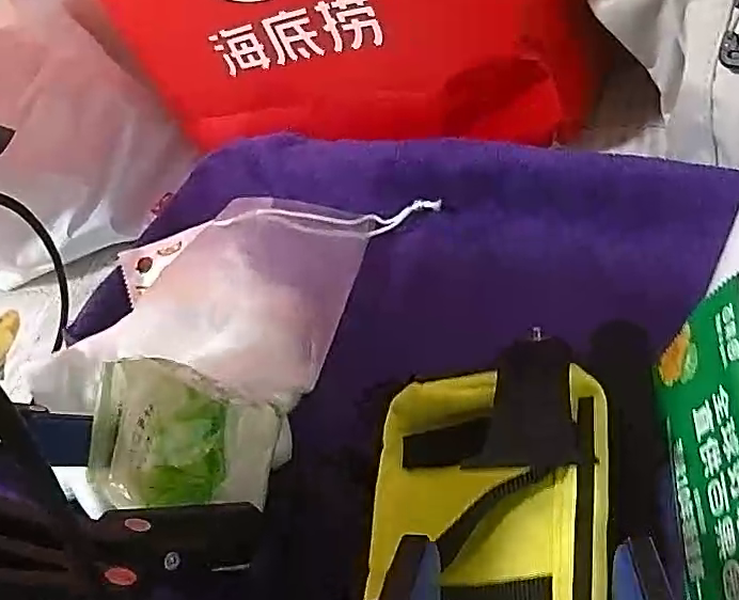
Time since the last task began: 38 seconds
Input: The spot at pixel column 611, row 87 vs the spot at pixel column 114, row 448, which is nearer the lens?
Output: Looks like the spot at pixel column 114, row 448.
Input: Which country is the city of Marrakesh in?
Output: Morocco
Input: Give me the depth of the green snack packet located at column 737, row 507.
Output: Maybe 0.139 m.
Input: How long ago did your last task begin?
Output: My last task began 38 seconds ago.
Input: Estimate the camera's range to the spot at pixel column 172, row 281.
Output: 0.287 m from the camera.
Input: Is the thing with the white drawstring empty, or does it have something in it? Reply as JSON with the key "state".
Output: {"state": "has something in it"}
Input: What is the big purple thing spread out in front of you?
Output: It is a purple cloth with a soft, towel-like surface.
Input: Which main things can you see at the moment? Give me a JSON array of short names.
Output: ["red bag with white Chinese characters", "purple cloth", "translucent white drawstring pouch", "clear and green packet", "green package with white writing", "yellow and black gripper part", "white plastic bag"]
